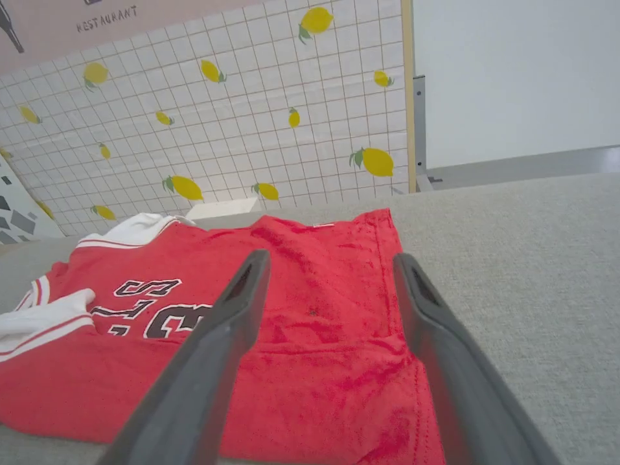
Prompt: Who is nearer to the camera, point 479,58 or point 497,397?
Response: Point 497,397

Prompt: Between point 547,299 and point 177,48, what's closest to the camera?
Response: Point 547,299

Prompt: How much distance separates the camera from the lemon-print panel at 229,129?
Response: 890 millimeters

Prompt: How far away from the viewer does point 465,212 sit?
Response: 340 millimeters

